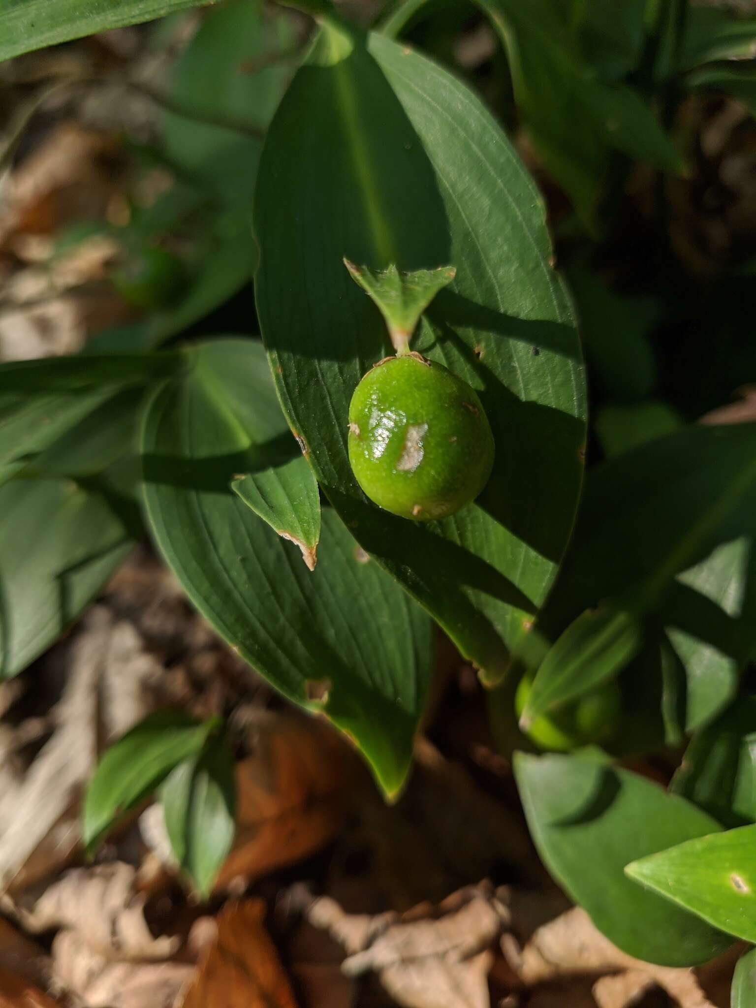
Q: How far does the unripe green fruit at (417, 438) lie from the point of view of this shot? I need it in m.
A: Maybe 0.105 m.
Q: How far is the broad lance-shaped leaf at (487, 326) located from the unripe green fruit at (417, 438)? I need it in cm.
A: Approximately 2.2 cm.
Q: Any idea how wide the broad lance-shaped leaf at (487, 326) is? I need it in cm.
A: roughly 3.2 cm
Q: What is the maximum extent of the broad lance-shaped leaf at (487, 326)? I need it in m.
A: That's around 0.072 m.
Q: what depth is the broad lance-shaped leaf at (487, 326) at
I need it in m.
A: 0.120 m.
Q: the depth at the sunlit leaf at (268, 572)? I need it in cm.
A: Roughly 13.2 cm from the viewpoint.
